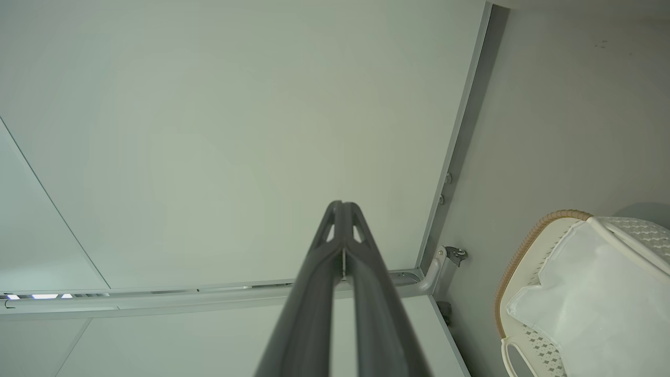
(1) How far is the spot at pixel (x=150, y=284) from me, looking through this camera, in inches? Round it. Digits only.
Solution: 36
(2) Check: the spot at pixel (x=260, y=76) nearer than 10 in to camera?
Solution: No.
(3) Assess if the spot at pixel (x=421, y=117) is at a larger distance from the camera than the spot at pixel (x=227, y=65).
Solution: Yes.
